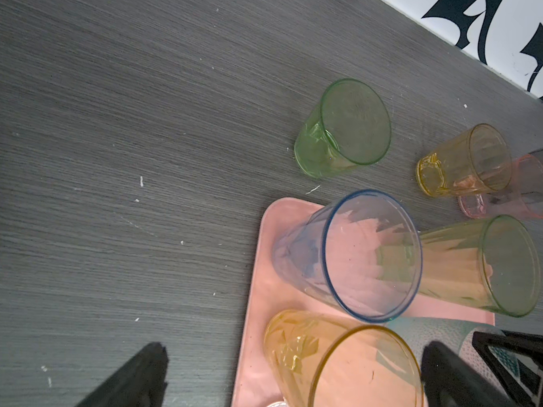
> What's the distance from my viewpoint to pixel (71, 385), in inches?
9.1 inches
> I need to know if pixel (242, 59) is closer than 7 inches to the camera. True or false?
false
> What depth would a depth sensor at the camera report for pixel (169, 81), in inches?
11.7 inches
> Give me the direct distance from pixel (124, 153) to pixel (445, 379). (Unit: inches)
11.5 inches
